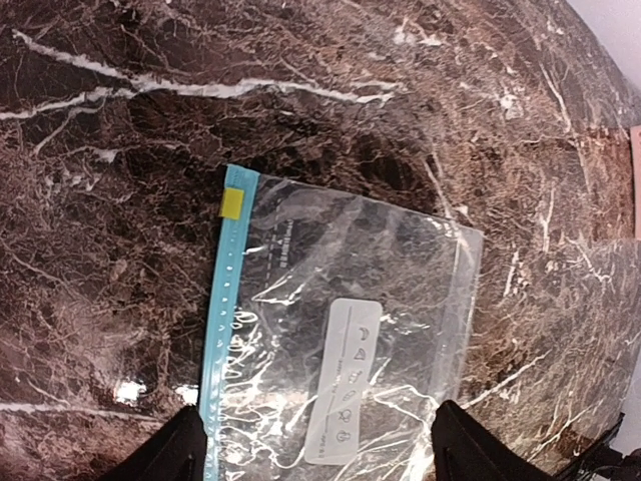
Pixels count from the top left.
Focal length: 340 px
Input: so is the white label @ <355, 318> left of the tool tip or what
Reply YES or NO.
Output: NO
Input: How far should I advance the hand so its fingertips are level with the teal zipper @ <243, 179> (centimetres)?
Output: about 10.0 centimetres
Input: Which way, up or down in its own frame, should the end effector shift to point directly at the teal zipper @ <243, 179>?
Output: up
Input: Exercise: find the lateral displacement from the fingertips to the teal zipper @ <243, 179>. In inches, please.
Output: 1.4 inches left
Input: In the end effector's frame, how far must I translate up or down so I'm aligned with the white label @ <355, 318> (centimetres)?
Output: 3.3 centimetres down
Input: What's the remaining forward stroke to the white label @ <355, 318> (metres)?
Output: about 0.099 metres
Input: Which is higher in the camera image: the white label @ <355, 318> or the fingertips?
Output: the white label @ <355, 318>
